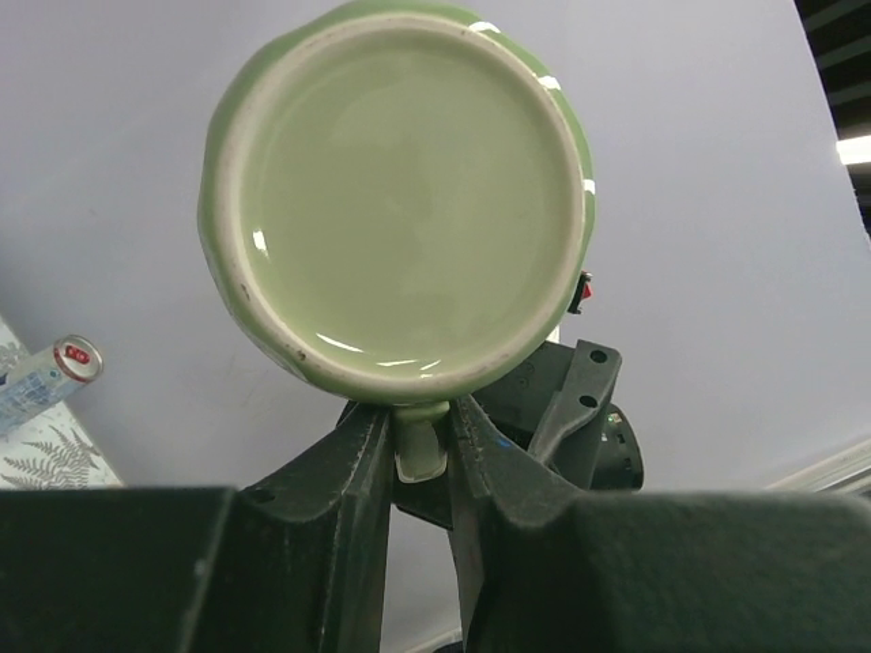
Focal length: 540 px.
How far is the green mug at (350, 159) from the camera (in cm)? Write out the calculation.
Physical size ~ 7.9 cm
Edge pixels: (246, 64), (544, 337)
Size in the image = sqrt((544 - 246)**2 + (337 - 64)**2) = 404 px
Depth = focal length * physical size / size in the image = 540 * 7.9 / 404 = 10.6 cm
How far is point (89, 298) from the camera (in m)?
0.67
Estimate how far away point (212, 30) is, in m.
0.60
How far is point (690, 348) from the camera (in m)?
0.67
